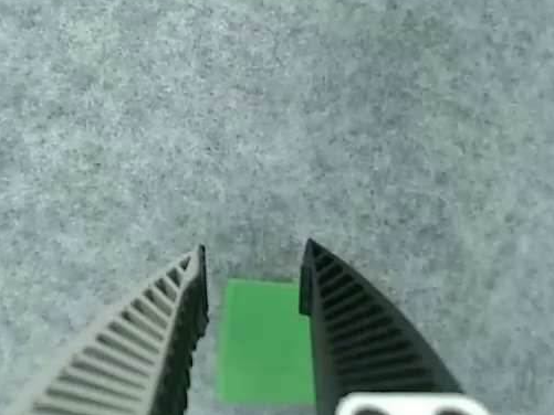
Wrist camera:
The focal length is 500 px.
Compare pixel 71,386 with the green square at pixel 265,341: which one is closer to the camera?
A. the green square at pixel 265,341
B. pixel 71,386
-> B
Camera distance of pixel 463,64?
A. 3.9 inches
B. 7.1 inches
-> B
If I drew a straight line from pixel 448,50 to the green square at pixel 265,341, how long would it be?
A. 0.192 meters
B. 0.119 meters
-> B
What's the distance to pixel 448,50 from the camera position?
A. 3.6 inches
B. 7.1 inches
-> B
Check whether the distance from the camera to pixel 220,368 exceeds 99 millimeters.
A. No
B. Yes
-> B
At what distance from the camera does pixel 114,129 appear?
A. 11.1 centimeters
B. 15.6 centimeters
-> B
